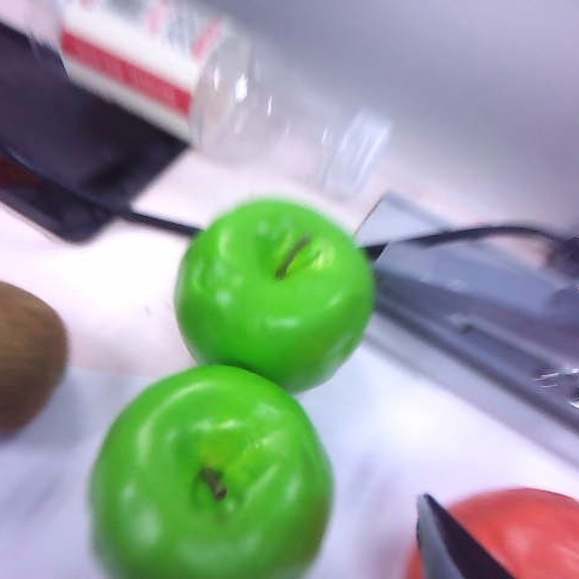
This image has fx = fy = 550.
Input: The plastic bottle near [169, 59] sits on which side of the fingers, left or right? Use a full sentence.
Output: Relative to the gripper, the plastic bottle is on the left.
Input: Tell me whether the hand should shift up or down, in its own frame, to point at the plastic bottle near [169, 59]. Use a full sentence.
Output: For pointing at the plastic bottle near [169, 59], the required vertical shift in the end effector's frame is up.
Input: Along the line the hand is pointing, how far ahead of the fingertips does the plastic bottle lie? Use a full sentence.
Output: Along the tool axis, the plastic bottle sits beyond the tool tip by 23.4 centimeters.
